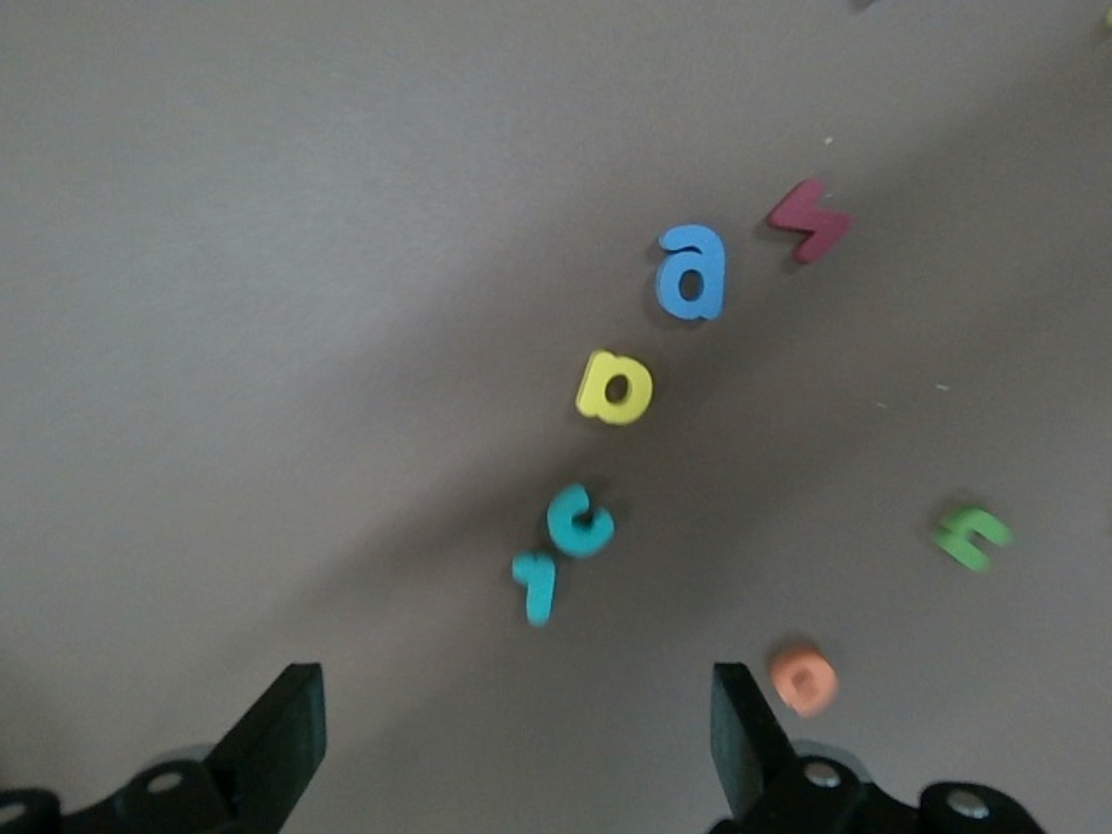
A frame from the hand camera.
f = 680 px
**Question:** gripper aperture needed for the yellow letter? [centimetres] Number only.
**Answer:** 2.7

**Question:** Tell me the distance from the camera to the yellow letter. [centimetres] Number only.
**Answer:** 24.8

